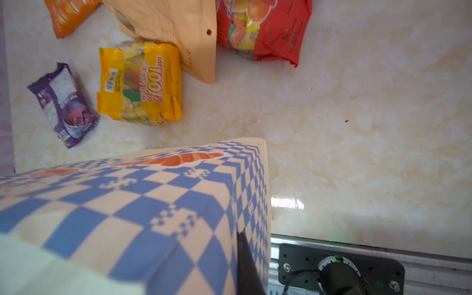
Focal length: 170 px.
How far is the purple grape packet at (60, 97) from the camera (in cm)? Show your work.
Actual size ≈ 15.9 cm
Edge pixels: (46, 74), (84, 135)
Apparent size = √((84 - 46)² + (135 - 74)²) = 72 px
Depth = focal length · actual size / apparent size = 170 · 15.9 / 72 = 37.5 cm
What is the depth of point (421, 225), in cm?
26.8
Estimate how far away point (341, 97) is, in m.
0.282
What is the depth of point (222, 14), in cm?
27.1
